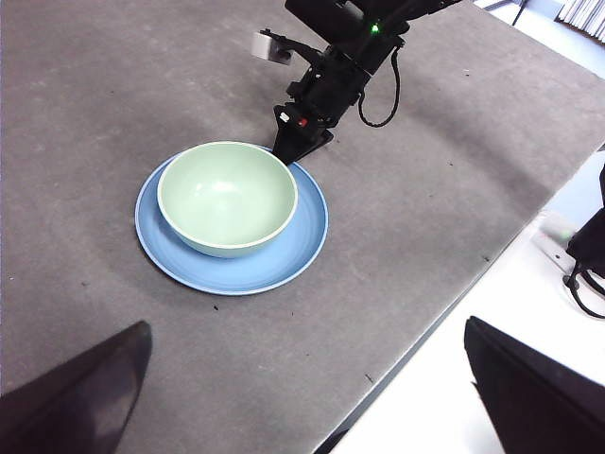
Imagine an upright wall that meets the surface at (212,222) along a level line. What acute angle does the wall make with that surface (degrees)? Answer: 89
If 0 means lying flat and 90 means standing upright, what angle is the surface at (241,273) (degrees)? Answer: 1
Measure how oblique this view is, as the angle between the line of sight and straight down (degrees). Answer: 39
